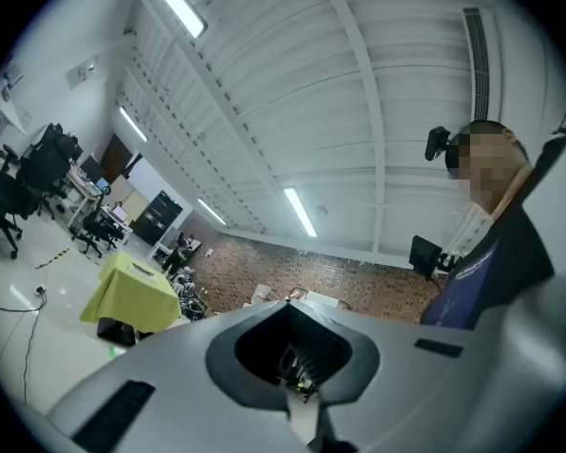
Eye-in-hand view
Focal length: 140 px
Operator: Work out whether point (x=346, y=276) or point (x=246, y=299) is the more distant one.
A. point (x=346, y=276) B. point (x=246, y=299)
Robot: B.
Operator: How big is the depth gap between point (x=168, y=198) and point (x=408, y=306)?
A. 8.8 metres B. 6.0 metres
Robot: B.
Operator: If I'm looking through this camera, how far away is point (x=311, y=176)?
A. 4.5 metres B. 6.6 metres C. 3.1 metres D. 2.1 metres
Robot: D.
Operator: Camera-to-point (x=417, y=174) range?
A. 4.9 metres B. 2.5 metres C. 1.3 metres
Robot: C.
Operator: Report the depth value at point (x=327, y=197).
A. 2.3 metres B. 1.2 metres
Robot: A.
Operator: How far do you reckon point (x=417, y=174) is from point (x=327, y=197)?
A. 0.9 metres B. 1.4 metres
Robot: B.
